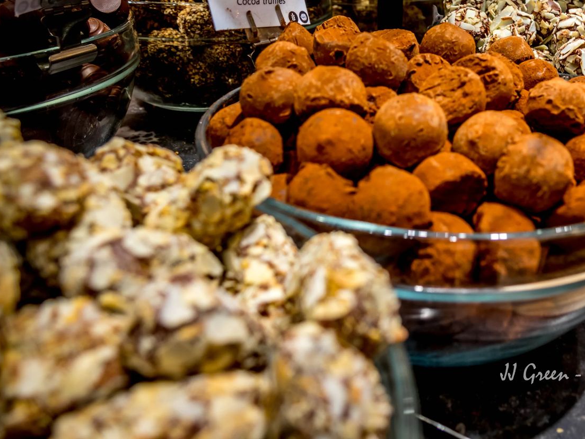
**In the real world, how wide is the chocolate truffle located at x=505, y=250? In centimetres, please. Format: JSON**
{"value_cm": 2.9}

**Check the length of the chocolate truffle located at x=505, y=250. In centimetres, please. Format: JSON**
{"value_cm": 4.2}

**Okay, the chocolate truffle located at x=505, y=250 versus the pile of cocoa truffles located at x=438, y=141: which one's closer to the camera? Format: JSON**
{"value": "chocolate truffle"}

